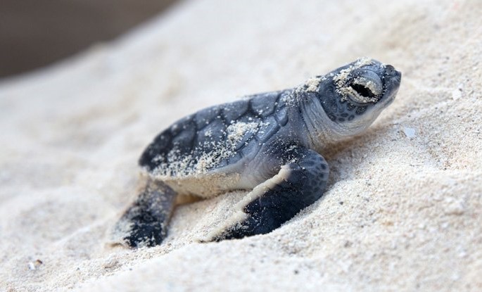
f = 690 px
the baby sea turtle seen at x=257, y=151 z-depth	17.1cm.
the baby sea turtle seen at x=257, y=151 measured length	8.1cm.
